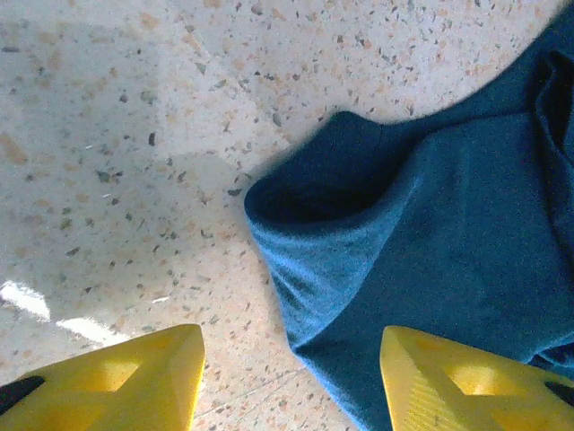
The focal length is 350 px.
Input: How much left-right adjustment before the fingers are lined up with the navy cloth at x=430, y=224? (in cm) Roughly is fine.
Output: My estimate is 6 cm to the right.
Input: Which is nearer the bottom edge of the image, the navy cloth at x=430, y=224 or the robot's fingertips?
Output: The robot's fingertips are closer to the bottom edge than the navy cloth at x=430, y=224.
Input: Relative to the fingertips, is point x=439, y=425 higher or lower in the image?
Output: In the image, point x=439, y=425 appears lower than the fingertips.
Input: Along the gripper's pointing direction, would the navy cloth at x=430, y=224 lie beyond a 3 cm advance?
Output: Yes
